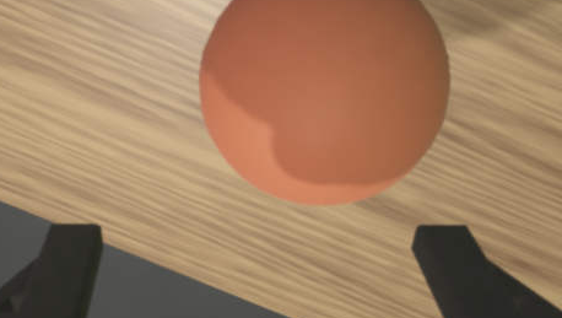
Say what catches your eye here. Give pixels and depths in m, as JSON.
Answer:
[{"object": "ball", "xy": [324, 82], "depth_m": 0.118}]

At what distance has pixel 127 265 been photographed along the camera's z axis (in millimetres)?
249

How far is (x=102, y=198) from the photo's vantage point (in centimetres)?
22.4

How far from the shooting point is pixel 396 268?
23.4 centimetres

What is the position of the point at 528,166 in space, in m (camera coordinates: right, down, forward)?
(0.085, 0.002, 0.202)

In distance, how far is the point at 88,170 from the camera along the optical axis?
0.216 metres

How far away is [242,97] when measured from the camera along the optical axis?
0.408ft

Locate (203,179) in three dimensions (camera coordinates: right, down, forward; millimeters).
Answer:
(-32, 8, 215)

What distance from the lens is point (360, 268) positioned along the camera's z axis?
0.236 metres

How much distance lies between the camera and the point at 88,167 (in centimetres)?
21.5

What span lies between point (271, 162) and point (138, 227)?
0.405 ft

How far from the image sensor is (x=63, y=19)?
17.8 centimetres
